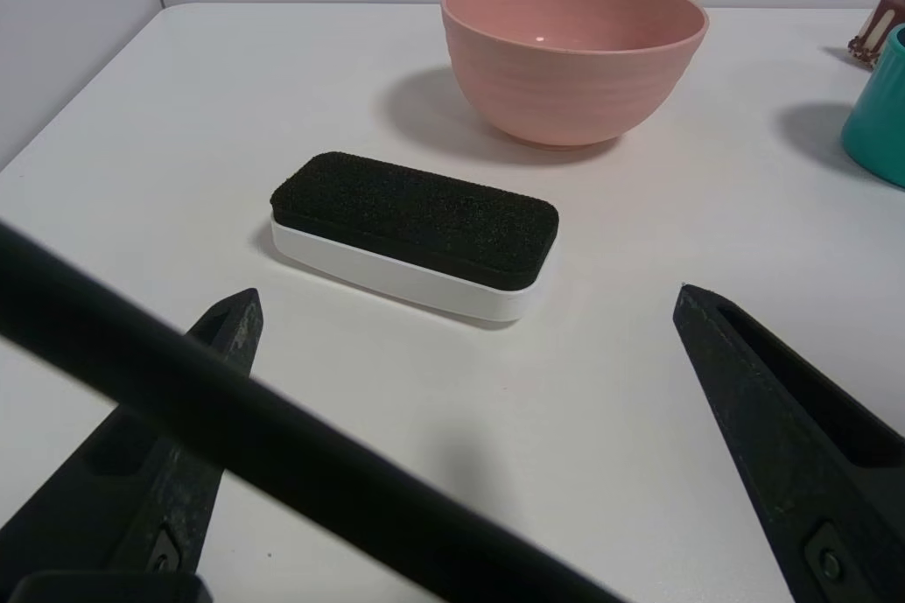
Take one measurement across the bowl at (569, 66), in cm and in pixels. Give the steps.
Real size ≈ 12.1 cm
Edge pixels: (454, 73), (682, 73)
Apparent size = 682 - 454 = 228 px
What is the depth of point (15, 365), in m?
0.224
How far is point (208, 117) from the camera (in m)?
0.377
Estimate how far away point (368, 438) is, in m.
0.202
